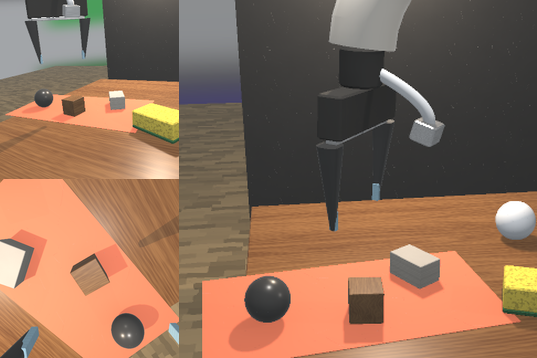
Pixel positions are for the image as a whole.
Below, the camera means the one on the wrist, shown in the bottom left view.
How far is the ball at (x=127, y=331) from me, looking through this camera in centimeters?
about 23.0 cm
From this vantage point, how far off is the surface at (x=93, y=212) in centimeters?
about 23.0 cm
What depth does the camera see the block at (x=89, y=275) at in centimeters?
about 21.2 cm
Depth to the surface at (x=156, y=355), please. In centimeters, please.
about 108.6 cm
Work out how far the surface at (x=148, y=220) is from the camera's viewpoint. In centimeters, please.
about 23.4 cm
Compute the depth of the surface at (x=156, y=263) in camera coordinates. In centimeters, please.
about 25.4 cm
depth from camera for the surface at (x=111, y=197)
In centimeters, please.
about 22.4 cm
